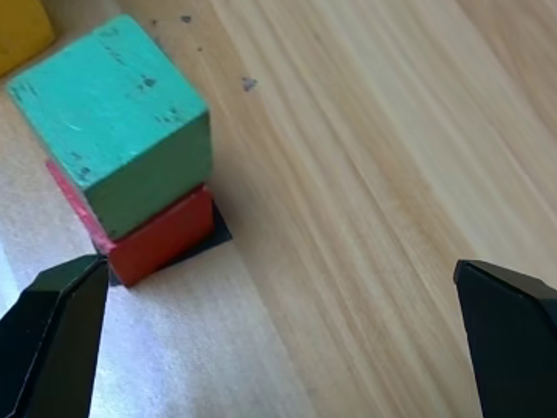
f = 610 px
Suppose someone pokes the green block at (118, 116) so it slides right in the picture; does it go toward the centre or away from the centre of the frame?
toward the centre
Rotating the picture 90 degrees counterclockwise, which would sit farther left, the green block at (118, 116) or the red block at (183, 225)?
the green block
